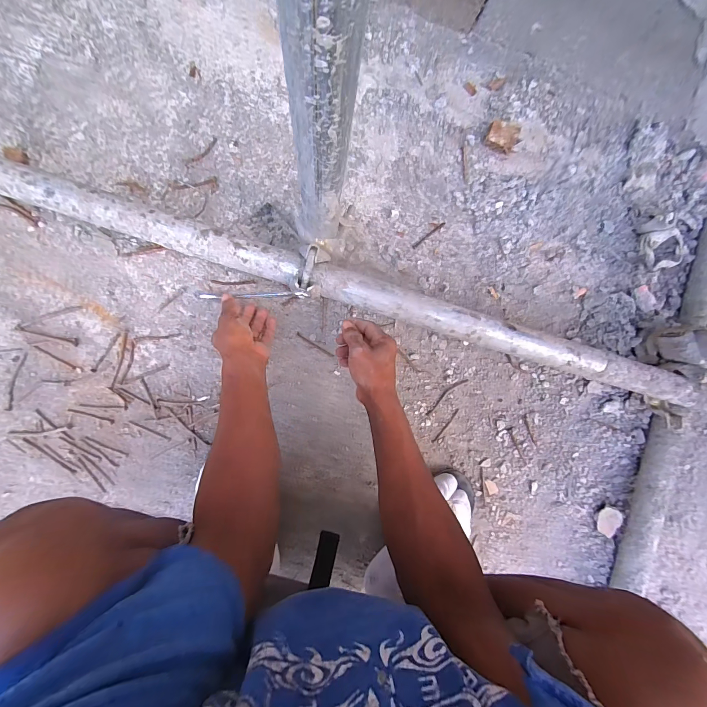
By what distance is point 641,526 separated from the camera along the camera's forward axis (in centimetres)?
60.2

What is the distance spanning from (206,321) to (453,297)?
43.3 centimetres

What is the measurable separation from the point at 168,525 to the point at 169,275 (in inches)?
15.83

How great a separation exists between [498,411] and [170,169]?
709 millimetres

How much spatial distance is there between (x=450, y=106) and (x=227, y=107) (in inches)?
15.13

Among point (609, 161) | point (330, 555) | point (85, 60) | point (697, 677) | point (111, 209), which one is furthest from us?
point (609, 161)

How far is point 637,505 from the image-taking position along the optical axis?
24.13 inches

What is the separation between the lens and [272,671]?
0.20 metres

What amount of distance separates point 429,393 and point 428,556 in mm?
310

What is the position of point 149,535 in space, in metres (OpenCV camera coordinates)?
(-0.169, 0.151, 0.280)

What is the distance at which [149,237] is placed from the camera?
1.533ft

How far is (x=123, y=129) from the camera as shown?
21.90 inches

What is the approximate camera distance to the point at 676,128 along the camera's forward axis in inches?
23.19

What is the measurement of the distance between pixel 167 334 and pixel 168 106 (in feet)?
1.24

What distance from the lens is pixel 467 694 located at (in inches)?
7.76

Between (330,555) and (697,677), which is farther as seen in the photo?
(330,555)

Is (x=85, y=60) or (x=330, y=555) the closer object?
(x=330, y=555)

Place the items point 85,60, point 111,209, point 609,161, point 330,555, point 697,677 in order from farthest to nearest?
point 609,161
point 85,60
point 111,209
point 330,555
point 697,677

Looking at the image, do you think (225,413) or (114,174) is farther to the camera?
(114,174)

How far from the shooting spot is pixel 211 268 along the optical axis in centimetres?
56.7

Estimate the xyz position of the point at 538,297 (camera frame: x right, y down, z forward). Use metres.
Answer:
(0.340, -0.103, 0.622)

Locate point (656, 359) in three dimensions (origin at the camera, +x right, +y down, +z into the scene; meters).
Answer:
(0.519, 0.011, 0.578)

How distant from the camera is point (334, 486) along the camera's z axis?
606 millimetres
